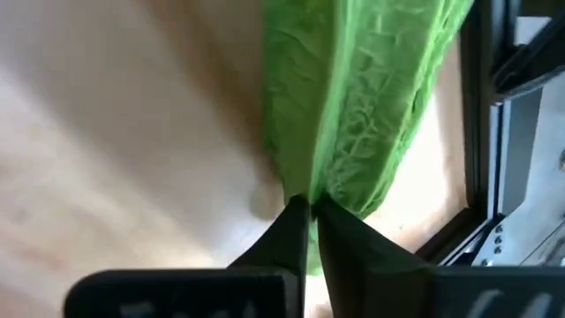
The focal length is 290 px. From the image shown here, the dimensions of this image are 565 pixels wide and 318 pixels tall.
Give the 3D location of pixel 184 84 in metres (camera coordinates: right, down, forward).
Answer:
(-0.041, -0.030, 0.113)

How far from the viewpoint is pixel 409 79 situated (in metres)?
0.099

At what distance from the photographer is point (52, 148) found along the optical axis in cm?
10.0

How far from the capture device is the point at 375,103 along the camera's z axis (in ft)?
0.341

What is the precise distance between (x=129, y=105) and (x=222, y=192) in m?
0.058

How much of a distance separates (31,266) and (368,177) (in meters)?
0.138

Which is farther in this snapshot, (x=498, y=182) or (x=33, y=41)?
(x=498, y=182)

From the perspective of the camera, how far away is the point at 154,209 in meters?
0.129

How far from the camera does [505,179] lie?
0.240 m

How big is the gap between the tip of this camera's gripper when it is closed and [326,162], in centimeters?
1.8

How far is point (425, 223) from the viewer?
0.250 metres

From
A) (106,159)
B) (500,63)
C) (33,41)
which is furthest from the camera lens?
(500,63)

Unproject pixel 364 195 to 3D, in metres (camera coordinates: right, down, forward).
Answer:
(0.031, 0.015, 0.118)

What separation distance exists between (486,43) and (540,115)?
14.4cm

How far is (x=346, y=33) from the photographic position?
8.7 cm

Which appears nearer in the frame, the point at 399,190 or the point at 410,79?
the point at 410,79

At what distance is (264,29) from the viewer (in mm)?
119

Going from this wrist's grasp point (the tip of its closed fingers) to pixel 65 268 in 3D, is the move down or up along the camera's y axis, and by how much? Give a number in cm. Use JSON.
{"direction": "down", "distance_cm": 2.7}

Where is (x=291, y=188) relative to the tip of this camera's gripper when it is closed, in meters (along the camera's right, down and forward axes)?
(-0.009, -0.006, 0.011)

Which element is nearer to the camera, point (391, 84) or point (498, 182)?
point (391, 84)

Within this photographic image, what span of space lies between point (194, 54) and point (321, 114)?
55 mm

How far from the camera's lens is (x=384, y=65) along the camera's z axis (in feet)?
0.320

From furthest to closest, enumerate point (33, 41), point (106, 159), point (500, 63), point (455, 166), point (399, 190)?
1. point (455, 166)
2. point (399, 190)
3. point (500, 63)
4. point (106, 159)
5. point (33, 41)

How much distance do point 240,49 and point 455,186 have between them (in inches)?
8.65

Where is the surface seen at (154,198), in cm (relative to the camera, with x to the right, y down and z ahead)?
(-6.0, 1.8, 12.7)

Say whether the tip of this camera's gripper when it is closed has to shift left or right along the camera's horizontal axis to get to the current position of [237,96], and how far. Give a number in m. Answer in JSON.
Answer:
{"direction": "left", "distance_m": 0.033}

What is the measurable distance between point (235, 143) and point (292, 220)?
64 millimetres
